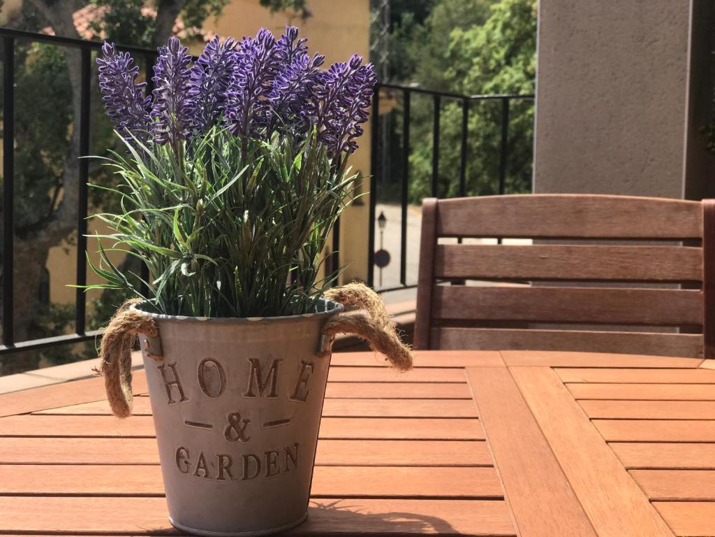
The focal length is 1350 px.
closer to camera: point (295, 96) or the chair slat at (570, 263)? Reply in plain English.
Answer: Looking at point (295, 96) and the chair slat at (570, 263), what sits nearer the lens is point (295, 96).
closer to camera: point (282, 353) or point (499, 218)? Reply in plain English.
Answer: Looking at point (282, 353) and point (499, 218), what sits nearer the lens is point (282, 353).
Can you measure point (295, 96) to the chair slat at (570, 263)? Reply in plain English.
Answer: A string stretched from point (295, 96) to the chair slat at (570, 263) would measure 0.88 metres.
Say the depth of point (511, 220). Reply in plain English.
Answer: The range from the camera to point (511, 220) is 1.95 metres.
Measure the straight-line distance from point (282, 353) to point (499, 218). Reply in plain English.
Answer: Measured in 3D, the distance from point (282, 353) to point (499, 218) is 0.86 metres.
